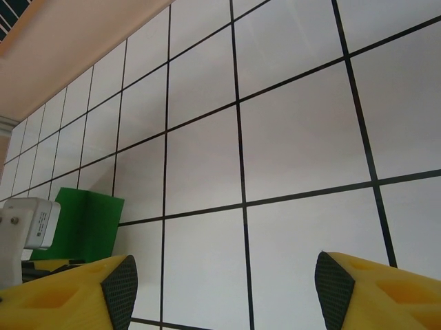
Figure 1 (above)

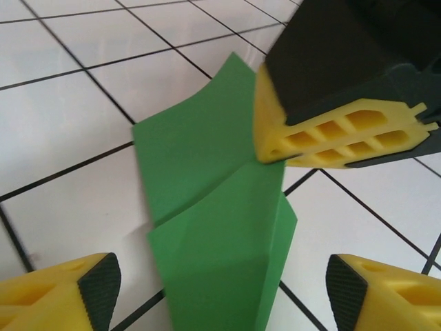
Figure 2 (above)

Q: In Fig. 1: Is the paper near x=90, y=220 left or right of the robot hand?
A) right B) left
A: B) left
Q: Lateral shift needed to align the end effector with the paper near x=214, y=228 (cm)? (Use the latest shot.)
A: Left 0.4 centimeters
